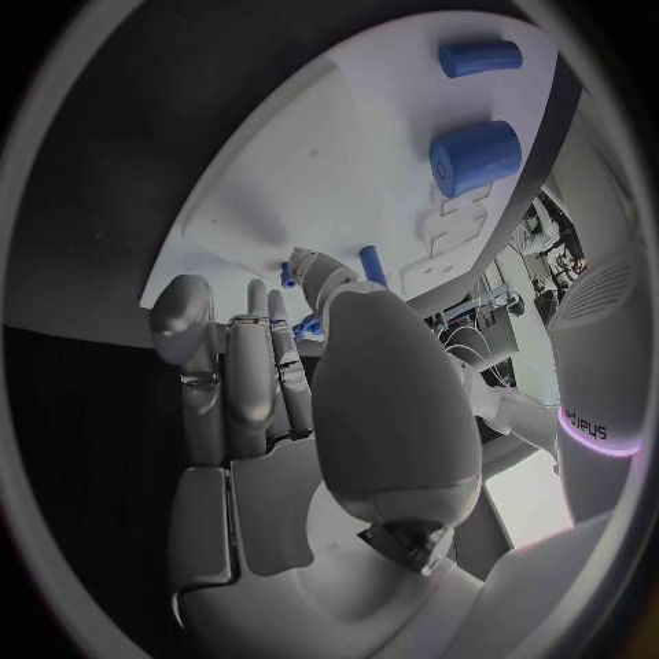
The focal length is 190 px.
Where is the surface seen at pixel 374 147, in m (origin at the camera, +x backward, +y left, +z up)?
(-0.084, -0.028, 0.084)

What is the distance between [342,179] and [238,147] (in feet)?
0.178

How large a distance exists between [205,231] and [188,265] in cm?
5.0

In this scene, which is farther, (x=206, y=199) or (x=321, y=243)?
(x=321, y=243)

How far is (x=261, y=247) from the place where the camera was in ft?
0.370

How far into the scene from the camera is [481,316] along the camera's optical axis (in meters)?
1.255

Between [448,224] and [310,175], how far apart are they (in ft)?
0.451

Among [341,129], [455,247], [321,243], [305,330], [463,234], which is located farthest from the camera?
[305,330]

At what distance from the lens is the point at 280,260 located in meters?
0.131

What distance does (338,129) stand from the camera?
0.062 meters

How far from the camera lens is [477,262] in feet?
1.014

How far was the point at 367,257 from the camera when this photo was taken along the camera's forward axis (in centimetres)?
14.8

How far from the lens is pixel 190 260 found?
11.2 cm

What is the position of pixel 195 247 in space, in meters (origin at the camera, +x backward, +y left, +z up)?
(-0.105, 0.090, 0.045)

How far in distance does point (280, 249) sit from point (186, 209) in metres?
0.065

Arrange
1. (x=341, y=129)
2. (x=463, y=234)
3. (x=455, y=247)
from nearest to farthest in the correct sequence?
(x=341, y=129) → (x=463, y=234) → (x=455, y=247)

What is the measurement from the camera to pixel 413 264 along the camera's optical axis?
22.8 cm

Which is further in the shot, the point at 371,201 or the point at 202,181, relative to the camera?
the point at 371,201

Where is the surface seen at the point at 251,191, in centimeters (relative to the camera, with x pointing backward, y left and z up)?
(-7.6, 3.5, 5.3)

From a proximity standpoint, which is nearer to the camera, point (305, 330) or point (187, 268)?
point (187, 268)

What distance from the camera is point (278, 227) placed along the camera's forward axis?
0.337ft

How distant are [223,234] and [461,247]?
28.2cm

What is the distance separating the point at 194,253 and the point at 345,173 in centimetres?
10.9
